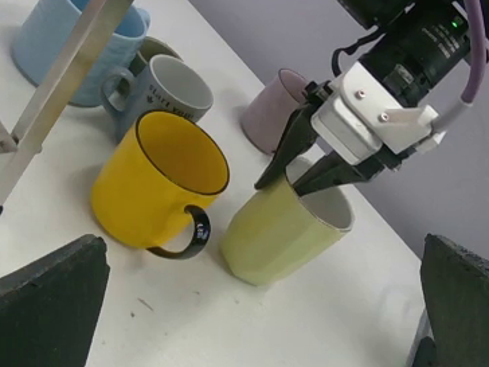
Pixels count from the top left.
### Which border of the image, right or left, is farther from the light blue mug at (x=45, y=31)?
right

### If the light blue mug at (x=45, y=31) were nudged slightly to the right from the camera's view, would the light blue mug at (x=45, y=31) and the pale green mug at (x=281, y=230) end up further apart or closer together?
closer together

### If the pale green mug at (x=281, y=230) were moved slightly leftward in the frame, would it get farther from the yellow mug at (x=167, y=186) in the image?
no

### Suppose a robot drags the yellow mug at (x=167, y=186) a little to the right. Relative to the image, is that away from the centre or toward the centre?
toward the centre

